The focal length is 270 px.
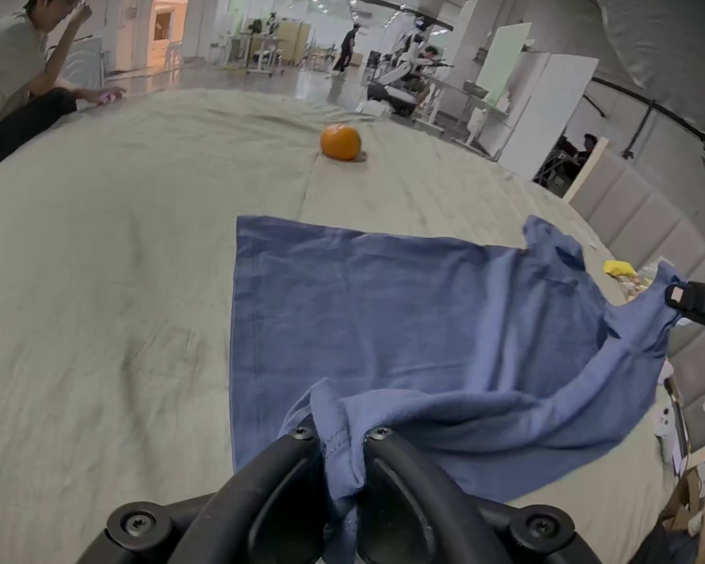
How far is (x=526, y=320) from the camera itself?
0.858 ft

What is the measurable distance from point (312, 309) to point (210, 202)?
0.583 ft

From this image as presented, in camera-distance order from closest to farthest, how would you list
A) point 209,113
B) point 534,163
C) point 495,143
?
point 209,113 < point 534,163 < point 495,143

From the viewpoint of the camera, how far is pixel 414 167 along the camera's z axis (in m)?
0.503

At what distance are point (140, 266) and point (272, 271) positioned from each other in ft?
0.396

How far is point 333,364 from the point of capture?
0.591 feet

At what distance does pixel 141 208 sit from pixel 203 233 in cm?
9.6

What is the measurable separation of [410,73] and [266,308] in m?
4.213

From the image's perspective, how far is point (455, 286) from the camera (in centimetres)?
27.5

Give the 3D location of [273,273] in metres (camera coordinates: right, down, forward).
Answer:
(-0.067, -0.008, 0.222)

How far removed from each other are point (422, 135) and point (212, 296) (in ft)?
2.610

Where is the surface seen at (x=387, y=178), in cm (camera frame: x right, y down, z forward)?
(5.8, -17.2, 42.7)

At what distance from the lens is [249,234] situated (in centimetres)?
24.6

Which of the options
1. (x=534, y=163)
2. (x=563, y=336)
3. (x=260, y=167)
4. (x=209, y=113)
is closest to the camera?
(x=563, y=336)

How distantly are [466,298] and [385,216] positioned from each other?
0.145 metres

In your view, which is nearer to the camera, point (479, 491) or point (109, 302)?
point (479, 491)

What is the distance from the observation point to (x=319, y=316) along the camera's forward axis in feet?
0.676

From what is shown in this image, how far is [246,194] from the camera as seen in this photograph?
0.292 meters

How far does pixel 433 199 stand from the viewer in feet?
1.381

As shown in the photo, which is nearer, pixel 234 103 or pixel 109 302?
pixel 109 302

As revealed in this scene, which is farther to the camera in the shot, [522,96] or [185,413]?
[522,96]

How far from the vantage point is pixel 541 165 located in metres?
2.120

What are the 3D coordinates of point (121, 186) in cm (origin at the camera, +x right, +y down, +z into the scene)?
(-29.2, -12.8, 24.9)
